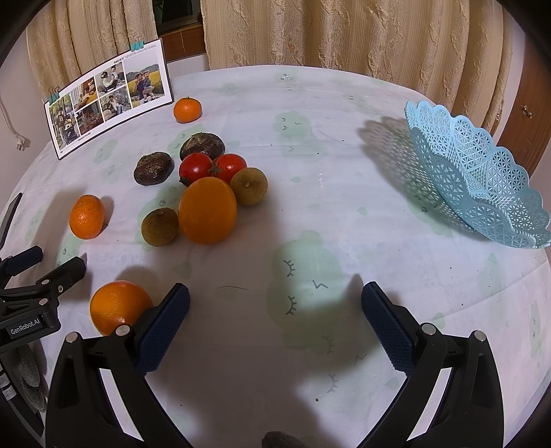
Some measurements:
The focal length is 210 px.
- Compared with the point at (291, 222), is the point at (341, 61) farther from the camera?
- yep
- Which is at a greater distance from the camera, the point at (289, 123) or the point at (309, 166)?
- the point at (289, 123)
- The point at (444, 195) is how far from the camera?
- 13.1 centimetres
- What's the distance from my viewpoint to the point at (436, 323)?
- 9.5 centimetres
